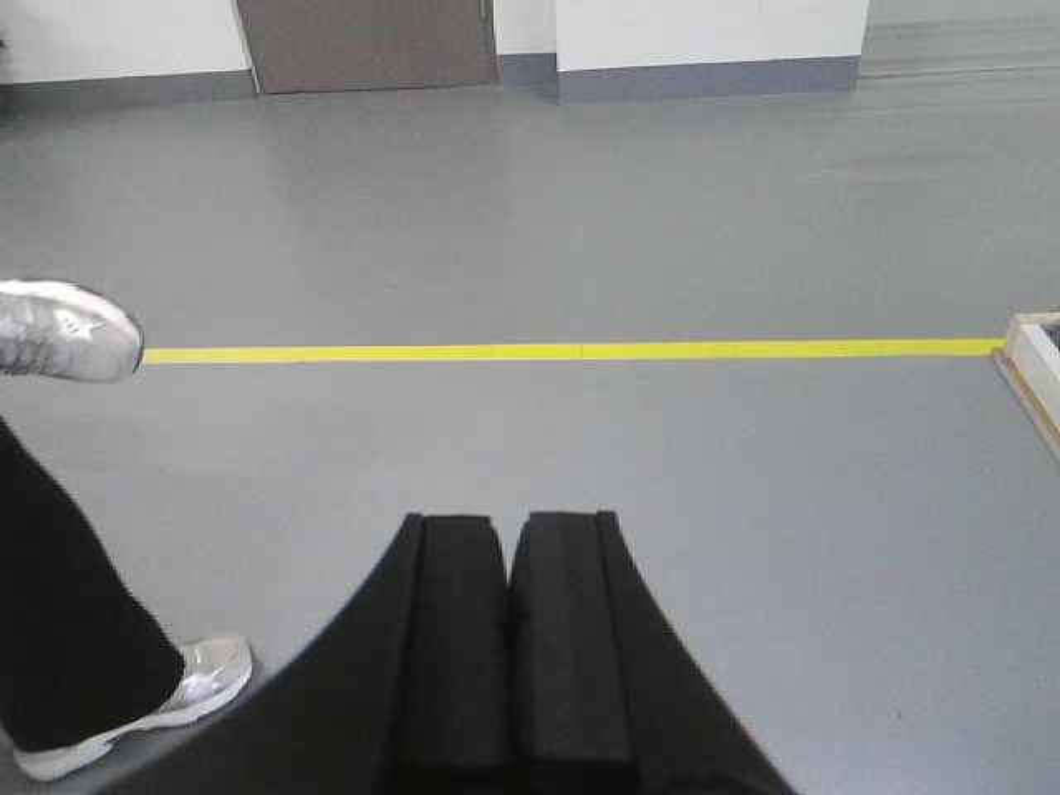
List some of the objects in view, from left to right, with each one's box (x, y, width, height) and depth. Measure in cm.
- white shoe: [0, 280, 144, 103], 89.6 cm
- white shoe: [15, 634, 238, 148], 110.0 cm
- brown door: [238, 0, 259, 93], 317.5 cm

